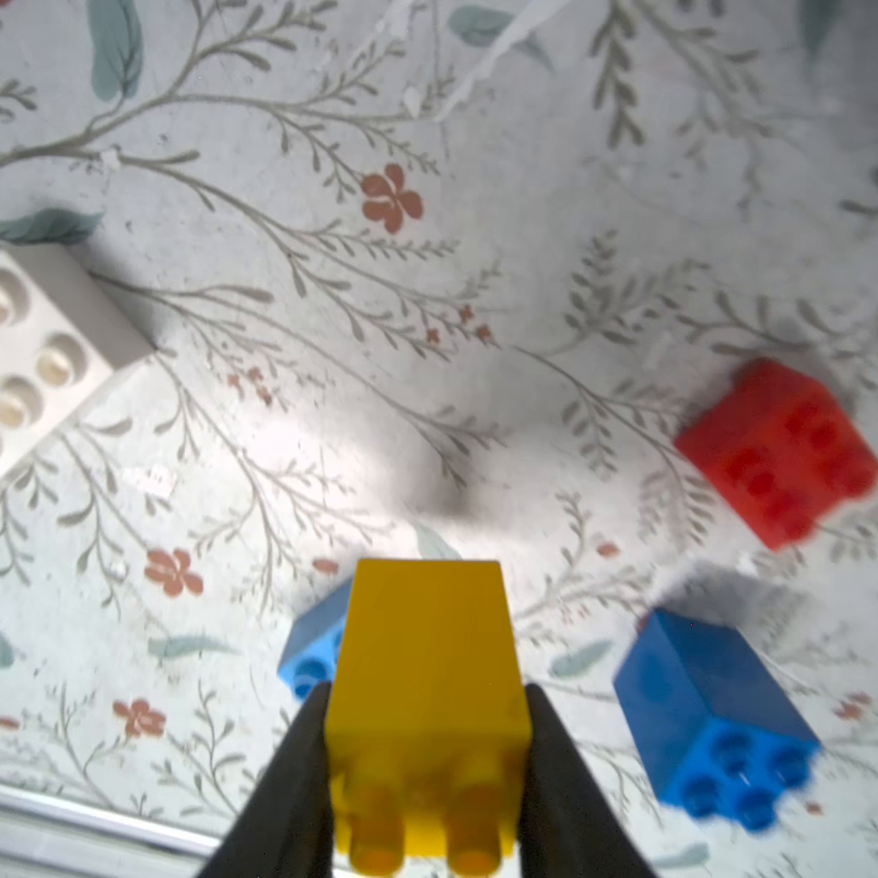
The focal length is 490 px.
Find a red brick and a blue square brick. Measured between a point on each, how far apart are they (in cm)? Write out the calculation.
Red brick: at (780, 454), depth ≈ 11.9 cm
Blue square brick: at (713, 715), depth ≈ 12.7 cm
Difference in the image plane ≈ 6.4 cm
Depth difference = 12.7 − 11.9 = 0.8 cm
Straight-line distance = √(difference in the image plane² + depth difference²) = √(6.4² + 0.8²) = 6.4 cm
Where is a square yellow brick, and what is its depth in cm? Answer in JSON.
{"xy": [429, 684], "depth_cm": 8.1}
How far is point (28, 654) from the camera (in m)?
0.166
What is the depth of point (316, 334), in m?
0.128
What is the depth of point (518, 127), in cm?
11.2
